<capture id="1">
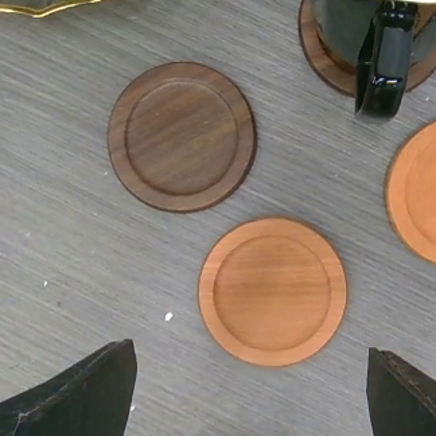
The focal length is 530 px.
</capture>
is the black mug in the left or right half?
Right.

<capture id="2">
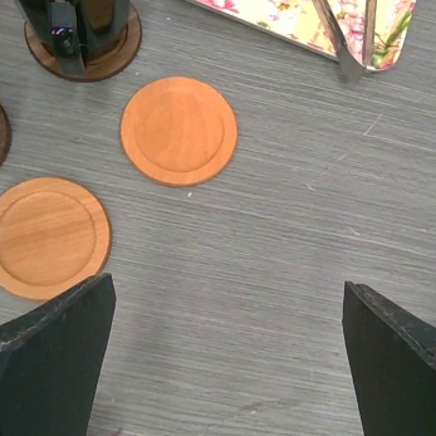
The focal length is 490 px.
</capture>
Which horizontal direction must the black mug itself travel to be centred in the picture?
Right.

